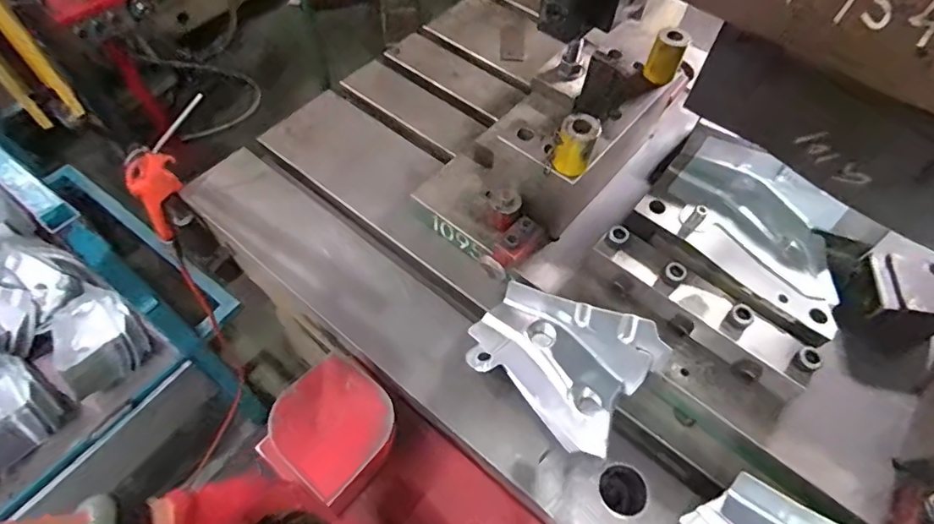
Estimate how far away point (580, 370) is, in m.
0.53
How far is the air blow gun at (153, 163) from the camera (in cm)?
69.4
